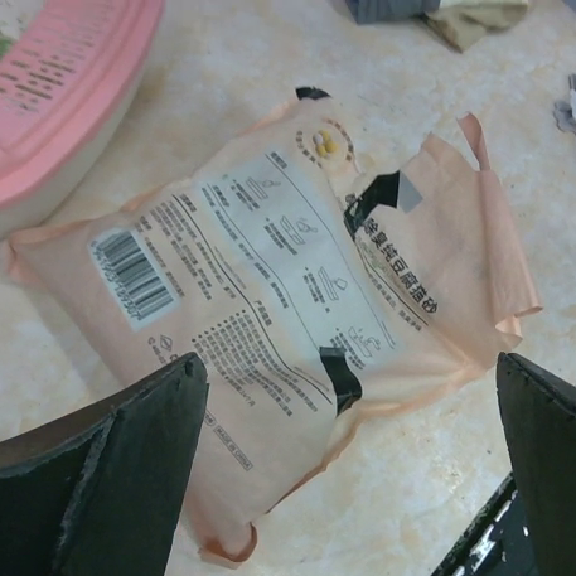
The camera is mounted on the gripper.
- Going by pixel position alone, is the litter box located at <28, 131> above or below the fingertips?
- above
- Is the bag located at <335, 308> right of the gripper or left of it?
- left
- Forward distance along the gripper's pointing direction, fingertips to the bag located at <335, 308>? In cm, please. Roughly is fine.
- about 13 centimetres
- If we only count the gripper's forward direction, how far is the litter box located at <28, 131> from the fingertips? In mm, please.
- about 181 millimetres
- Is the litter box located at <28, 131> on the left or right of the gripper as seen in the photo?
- left
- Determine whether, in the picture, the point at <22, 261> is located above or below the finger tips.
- above
